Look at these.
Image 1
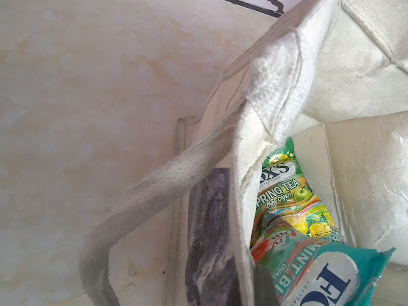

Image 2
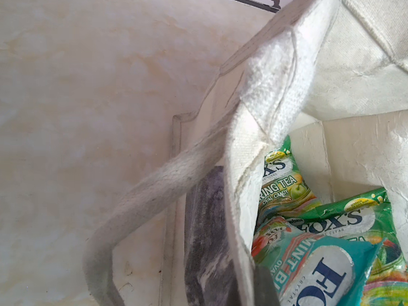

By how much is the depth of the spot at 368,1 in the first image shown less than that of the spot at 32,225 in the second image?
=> 17.1 centimeters
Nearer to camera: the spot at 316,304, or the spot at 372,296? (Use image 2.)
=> The spot at 316,304
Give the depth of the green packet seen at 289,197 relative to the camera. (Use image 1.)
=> 29.4 centimeters
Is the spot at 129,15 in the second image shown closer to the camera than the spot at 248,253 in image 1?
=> No
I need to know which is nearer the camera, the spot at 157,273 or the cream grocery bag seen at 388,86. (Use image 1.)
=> The cream grocery bag seen at 388,86
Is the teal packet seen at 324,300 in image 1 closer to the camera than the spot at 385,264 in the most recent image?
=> Yes
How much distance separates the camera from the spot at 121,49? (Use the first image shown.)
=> 39.9 centimeters
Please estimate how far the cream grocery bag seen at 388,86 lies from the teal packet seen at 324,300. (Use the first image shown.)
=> 16.1 centimeters
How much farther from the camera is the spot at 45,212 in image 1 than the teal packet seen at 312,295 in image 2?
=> 14.1 centimeters
